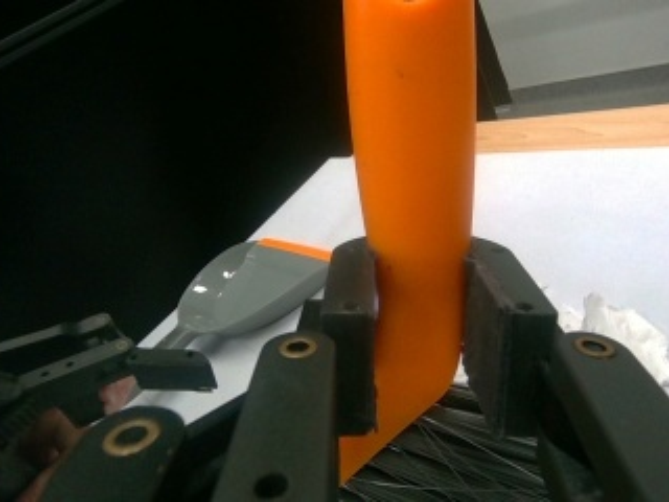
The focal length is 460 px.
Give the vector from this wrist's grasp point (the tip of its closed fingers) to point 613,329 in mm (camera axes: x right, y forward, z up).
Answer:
(133, 123, -36)

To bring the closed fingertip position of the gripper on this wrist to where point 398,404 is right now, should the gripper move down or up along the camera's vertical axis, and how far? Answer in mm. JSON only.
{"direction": "down", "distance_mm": 30}

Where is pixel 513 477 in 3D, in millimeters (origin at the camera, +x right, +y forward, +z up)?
(92, 224, -116)

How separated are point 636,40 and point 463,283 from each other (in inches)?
72.68

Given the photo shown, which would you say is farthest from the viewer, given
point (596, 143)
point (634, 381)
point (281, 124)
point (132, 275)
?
point (281, 124)

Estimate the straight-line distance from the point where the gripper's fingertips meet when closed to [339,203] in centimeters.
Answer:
46.1

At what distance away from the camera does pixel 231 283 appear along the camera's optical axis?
0.559 m

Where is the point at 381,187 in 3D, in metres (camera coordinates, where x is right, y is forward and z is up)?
(0.009, 0.088, 0.012)

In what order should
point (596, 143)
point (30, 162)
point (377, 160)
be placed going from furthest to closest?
1. point (30, 162)
2. point (596, 143)
3. point (377, 160)

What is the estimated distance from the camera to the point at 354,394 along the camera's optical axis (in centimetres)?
7.8

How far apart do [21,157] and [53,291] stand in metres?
0.230

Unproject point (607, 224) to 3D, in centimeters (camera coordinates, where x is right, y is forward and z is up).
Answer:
(19.9, 31.2, 1.9)

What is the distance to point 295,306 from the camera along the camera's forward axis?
0.449 meters

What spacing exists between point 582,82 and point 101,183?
1.715 meters

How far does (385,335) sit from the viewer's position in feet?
0.316

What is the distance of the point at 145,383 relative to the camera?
0.782ft

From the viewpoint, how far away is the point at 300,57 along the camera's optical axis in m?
1.017

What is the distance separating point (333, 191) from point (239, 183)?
1.398ft

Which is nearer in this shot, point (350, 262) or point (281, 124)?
point (350, 262)

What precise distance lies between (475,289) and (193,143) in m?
0.909

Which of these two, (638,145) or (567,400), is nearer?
(567,400)

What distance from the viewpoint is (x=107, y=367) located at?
0.750ft

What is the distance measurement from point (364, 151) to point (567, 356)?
0.051 m

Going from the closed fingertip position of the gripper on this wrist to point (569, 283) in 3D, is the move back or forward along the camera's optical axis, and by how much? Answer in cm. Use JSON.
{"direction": "forward", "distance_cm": 18.2}

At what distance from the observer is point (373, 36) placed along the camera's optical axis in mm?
78

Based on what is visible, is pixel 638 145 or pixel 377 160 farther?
pixel 638 145

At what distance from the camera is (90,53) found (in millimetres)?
826
